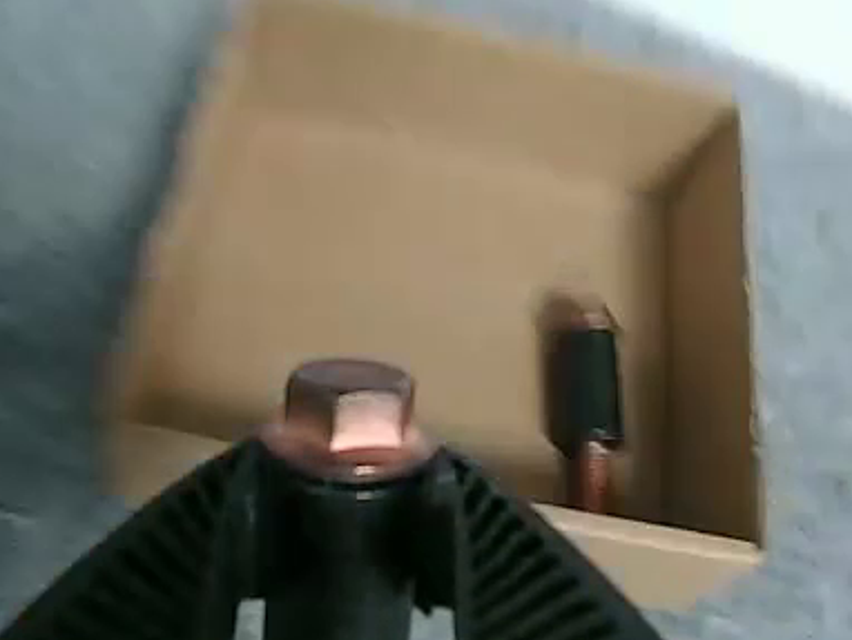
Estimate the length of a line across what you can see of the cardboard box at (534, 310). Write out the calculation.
Physical size ≈ 15.9 cm
Edge pixels: (153, 233), (750, 354)
Size in pixels = √((750 − 153)² + (354 − 233)²) = 609 px
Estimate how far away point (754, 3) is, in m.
0.380
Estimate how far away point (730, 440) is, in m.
0.262
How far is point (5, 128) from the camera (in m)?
0.312
